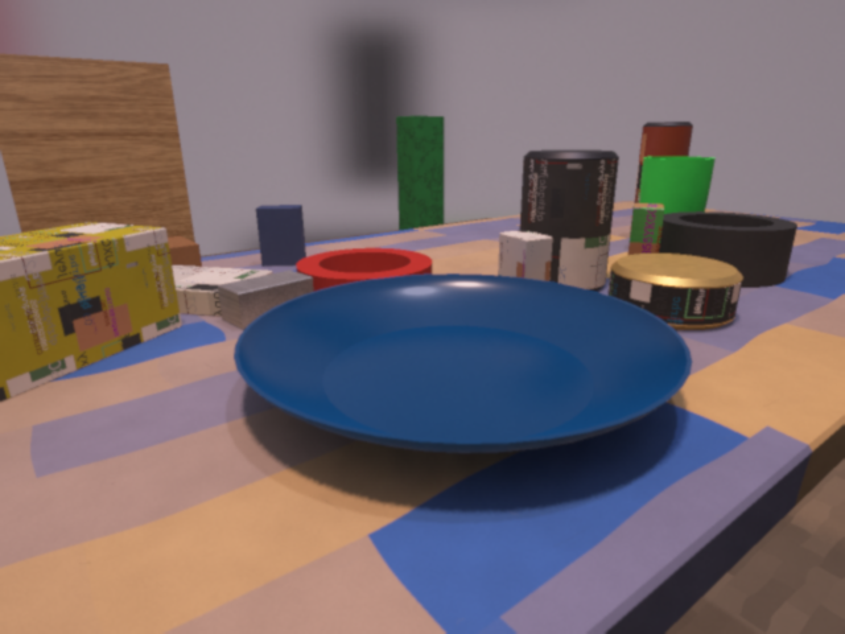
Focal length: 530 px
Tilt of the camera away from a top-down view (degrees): 71
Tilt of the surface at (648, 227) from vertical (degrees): 0
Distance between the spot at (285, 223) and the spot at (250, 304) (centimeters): 18
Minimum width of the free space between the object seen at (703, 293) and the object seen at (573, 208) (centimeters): 2
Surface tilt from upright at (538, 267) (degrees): 0
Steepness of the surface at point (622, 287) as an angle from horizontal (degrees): 90
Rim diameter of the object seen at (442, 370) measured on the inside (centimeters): 22
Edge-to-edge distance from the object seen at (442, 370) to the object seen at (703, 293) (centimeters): 4
